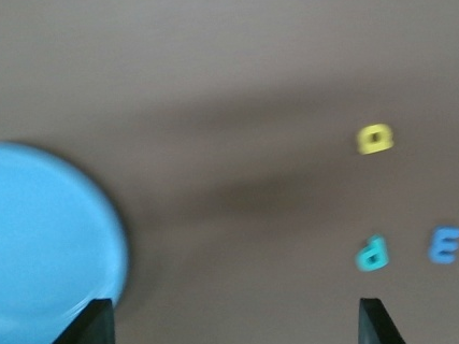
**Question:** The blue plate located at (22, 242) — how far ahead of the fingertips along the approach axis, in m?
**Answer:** 0.193 m forward.

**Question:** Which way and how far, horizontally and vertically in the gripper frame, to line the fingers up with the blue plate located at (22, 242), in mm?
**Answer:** Move the gripper 200 mm to the left and 35 mm down.

